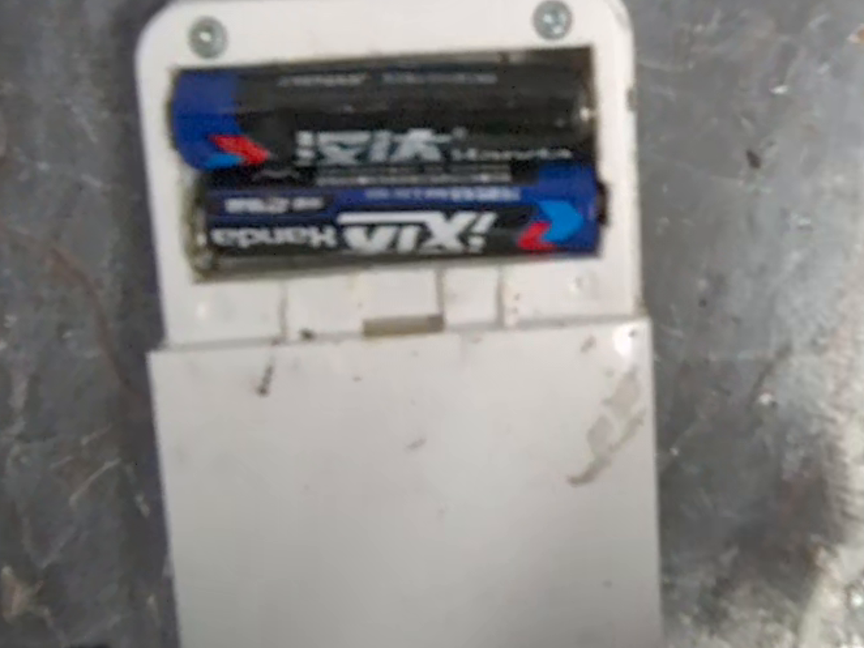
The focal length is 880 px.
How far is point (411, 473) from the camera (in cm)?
9.7
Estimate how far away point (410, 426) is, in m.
0.10
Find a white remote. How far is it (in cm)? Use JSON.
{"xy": [415, 536], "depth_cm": 9.8}
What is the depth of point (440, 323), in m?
0.10
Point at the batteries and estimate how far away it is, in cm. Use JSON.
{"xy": [380, 114], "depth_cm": 9.2}
